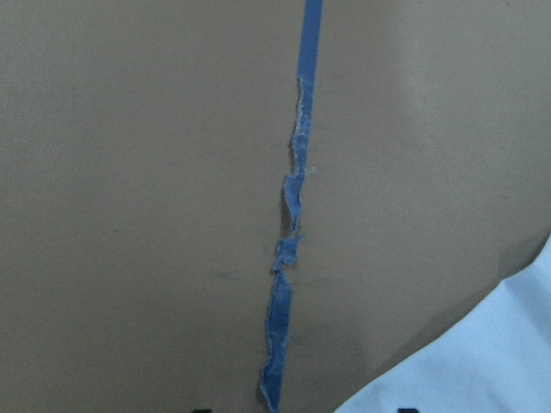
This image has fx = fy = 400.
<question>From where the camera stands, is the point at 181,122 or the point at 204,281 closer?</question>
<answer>The point at 204,281</answer>
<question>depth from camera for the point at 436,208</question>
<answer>19.4 centimetres</answer>
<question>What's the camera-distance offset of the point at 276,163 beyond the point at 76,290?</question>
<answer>2.9 centimetres</answer>
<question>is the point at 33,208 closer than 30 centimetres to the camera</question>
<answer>Yes</answer>
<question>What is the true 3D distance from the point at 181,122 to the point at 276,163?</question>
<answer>5.1 centimetres</answer>
